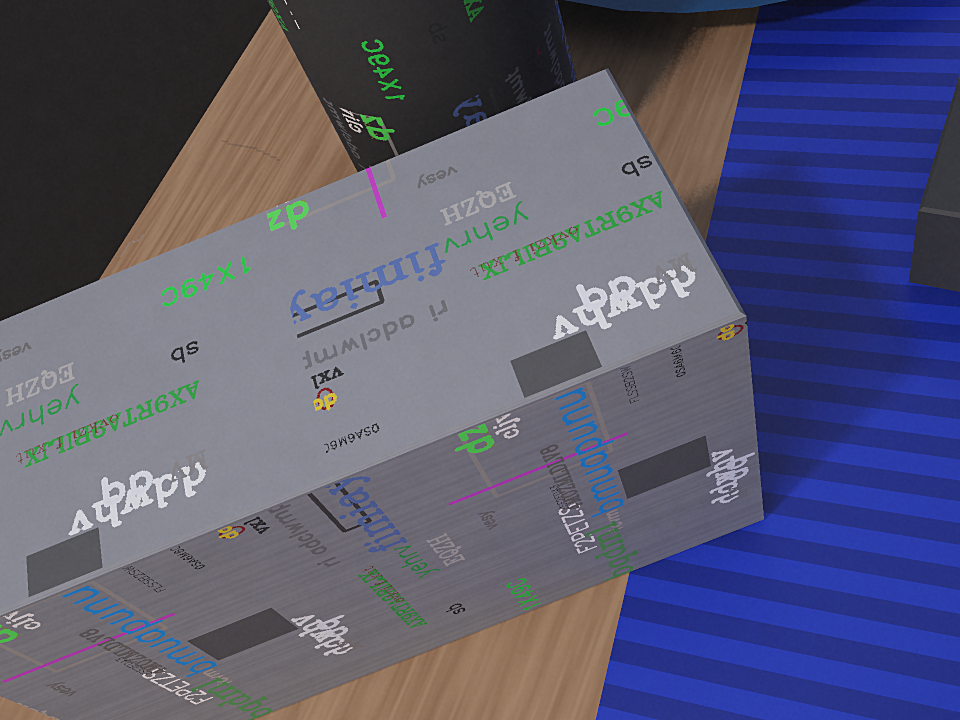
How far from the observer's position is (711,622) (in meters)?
0.247

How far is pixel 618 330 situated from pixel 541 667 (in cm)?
10.1

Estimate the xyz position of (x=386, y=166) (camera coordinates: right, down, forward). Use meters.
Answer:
(-0.019, -0.039, 0.219)

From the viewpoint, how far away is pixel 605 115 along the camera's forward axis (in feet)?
0.694

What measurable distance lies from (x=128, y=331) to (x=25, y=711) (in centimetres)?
12.5

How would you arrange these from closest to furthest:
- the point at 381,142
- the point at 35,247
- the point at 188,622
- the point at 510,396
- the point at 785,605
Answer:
the point at 510,396 → the point at 188,622 → the point at 785,605 → the point at 381,142 → the point at 35,247

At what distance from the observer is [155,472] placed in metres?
0.195

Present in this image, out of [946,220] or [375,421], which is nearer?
[375,421]

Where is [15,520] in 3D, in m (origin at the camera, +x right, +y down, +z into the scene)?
(-0.084, 0.029, 0.198)

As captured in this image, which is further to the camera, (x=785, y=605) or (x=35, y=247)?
(x=35, y=247)

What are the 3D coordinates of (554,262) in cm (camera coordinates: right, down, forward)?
(1.3, -1.8, 19.7)

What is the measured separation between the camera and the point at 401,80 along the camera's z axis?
263 mm

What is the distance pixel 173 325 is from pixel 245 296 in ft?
0.050

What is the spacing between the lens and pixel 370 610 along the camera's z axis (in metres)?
0.232

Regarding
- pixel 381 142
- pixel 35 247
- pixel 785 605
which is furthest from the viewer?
pixel 35 247

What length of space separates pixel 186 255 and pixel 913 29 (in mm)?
224

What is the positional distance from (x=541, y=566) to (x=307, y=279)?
82 millimetres

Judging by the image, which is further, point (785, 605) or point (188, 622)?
point (785, 605)

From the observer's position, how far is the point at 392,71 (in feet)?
0.854

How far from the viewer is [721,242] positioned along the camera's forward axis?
0.299 m

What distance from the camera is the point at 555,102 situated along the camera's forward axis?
21.7cm

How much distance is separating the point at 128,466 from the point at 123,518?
10 millimetres

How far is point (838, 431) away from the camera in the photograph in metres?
0.263
